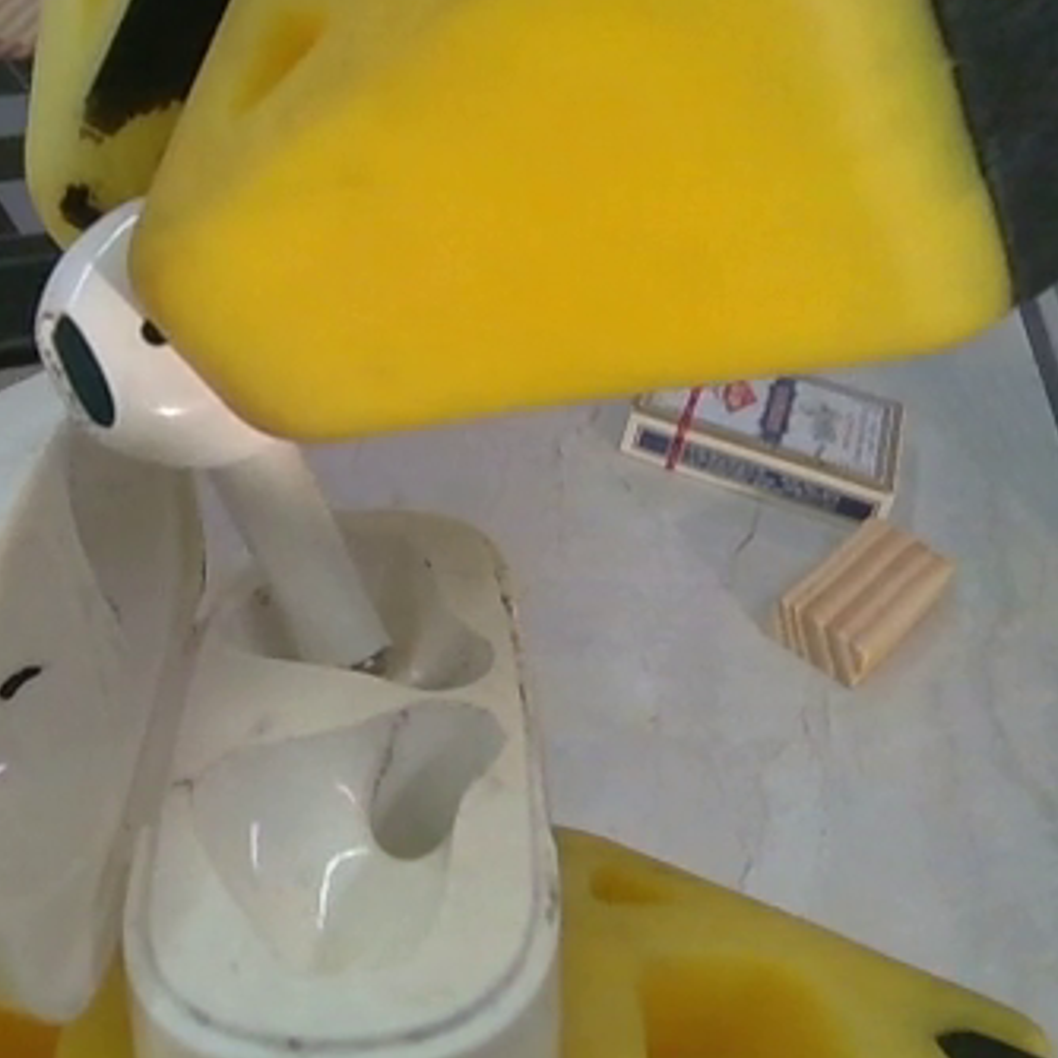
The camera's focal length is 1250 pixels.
### To slide the wooden block at 860,600 toward the white earbud at 140,388, which way should I push it, left or right, from the camera's view?
left

### Sweeping your eyes across this photo in one direction, from which side, left or right, should you start so that the wooden block at 860,600 is seen before the white earbud at 140,388?
right

### Raising the minimum range of a depth filter until one of the white earbud at 140,388 or the wooden block at 860,600 is dropped, which goes first?
the white earbud

